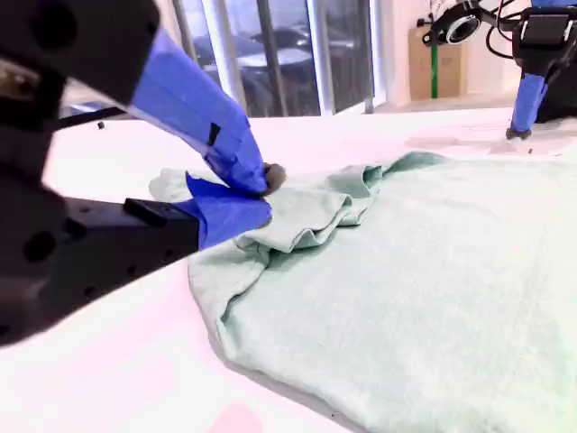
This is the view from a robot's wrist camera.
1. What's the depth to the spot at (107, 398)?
6.0 inches
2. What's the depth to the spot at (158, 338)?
7.2 inches
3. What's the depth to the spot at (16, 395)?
6.2 inches
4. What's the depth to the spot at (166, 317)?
7.7 inches
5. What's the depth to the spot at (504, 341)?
5.8 inches
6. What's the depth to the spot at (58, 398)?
6.1 inches
